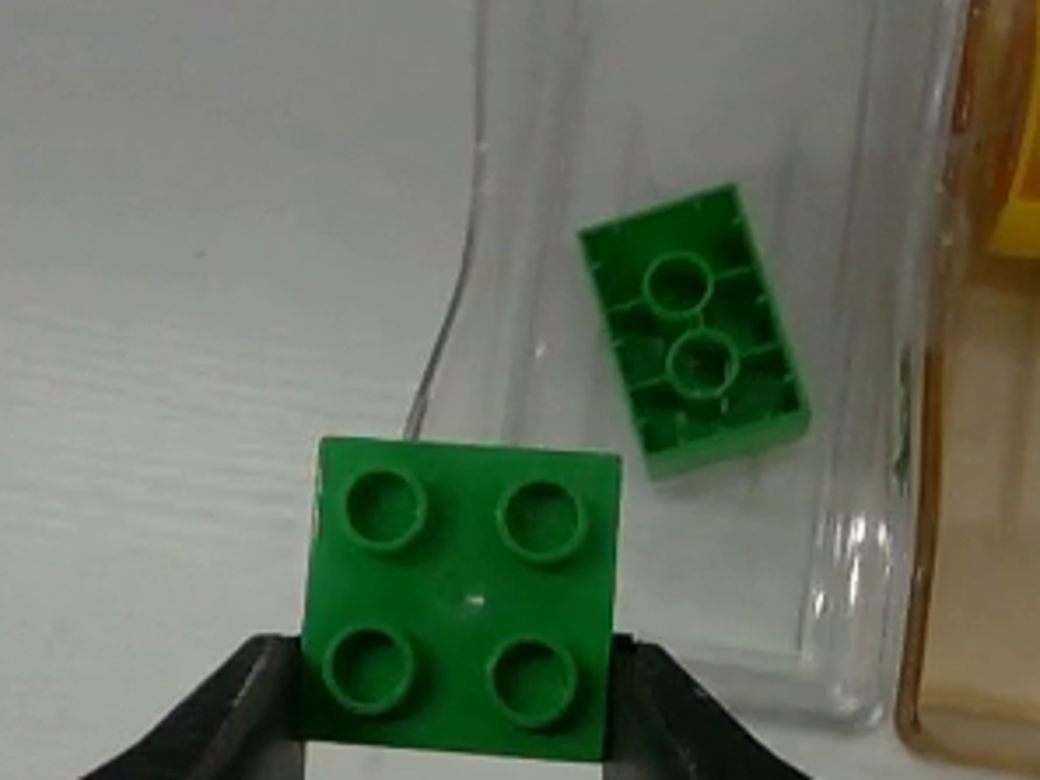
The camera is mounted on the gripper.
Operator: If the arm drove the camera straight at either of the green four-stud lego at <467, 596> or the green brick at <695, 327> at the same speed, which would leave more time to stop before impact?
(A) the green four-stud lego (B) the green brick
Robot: (B) the green brick
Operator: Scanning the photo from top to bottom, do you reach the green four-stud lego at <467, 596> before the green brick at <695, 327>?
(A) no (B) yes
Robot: (A) no
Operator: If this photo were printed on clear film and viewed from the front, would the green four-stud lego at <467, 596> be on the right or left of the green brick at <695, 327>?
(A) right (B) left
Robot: (B) left
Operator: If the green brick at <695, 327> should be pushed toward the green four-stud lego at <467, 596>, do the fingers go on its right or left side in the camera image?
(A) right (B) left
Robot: (A) right
